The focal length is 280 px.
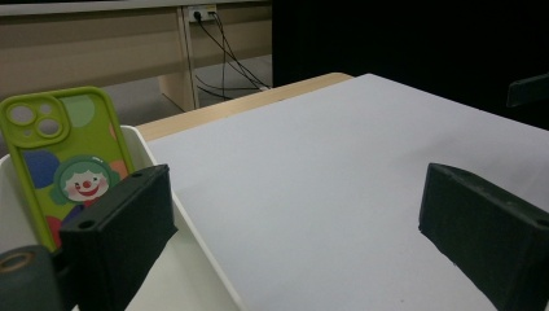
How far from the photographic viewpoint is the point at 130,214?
7.1cm

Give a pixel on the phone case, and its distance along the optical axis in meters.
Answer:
[64,158], 0.220 meters

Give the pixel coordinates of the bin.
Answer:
(194, 227)

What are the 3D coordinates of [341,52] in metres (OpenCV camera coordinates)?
(0.338, -0.520, 1.404)

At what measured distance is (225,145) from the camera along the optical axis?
40.3 centimetres

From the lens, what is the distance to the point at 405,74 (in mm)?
1182

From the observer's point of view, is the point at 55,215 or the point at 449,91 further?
the point at 449,91

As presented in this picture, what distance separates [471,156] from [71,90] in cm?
48.3

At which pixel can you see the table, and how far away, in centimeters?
(337, 169), 36.5 centimeters

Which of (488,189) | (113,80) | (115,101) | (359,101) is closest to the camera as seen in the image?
(488,189)

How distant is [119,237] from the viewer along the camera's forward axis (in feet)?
0.22

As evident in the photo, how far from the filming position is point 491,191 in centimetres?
7.3

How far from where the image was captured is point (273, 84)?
1.59m

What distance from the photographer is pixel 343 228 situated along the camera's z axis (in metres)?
0.28

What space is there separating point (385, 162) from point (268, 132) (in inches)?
6.88

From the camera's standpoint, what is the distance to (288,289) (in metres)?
0.23

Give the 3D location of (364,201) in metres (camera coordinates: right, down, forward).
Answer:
(0.102, 0.051, 0.316)

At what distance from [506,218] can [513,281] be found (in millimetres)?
14

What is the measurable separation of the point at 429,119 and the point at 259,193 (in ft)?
1.15

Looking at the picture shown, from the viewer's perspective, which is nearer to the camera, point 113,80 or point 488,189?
point 488,189
